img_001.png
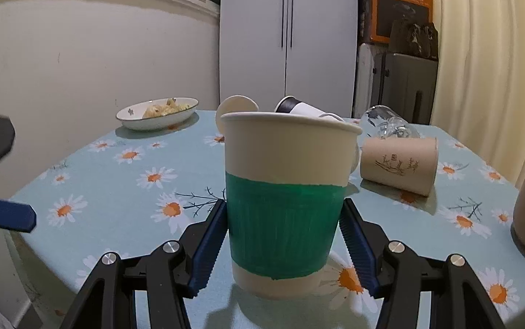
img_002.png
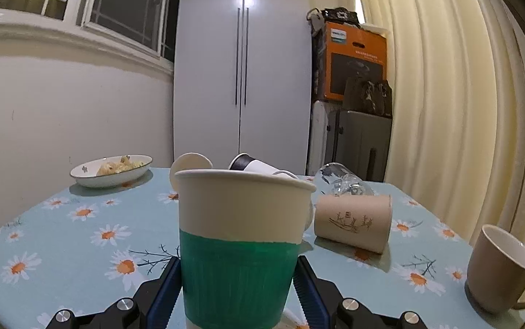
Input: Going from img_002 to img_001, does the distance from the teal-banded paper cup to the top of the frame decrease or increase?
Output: Decrease
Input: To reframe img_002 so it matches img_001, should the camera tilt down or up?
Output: Down
